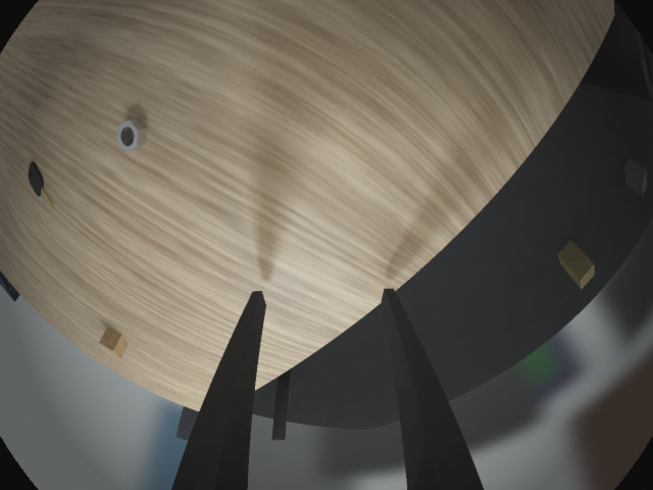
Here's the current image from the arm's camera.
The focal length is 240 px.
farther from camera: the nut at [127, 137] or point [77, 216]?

Point [77, 216]

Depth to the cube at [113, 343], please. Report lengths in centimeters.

~16.1 centimetres

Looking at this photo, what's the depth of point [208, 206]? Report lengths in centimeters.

~9.4 centimetres

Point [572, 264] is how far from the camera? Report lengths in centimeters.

~112.3 centimetres

